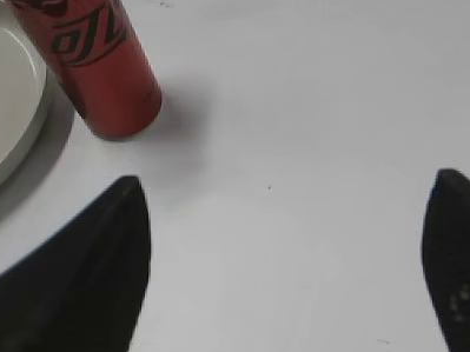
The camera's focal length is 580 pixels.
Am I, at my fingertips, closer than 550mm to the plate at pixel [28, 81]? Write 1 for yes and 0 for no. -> 1
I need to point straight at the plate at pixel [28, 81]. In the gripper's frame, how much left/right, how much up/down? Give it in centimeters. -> 18.0cm left; 8.6cm down
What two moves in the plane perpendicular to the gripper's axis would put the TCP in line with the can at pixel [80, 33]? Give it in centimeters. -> 10.8cm left; 2.3cm down
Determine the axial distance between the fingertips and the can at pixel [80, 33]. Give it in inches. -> 8.0in
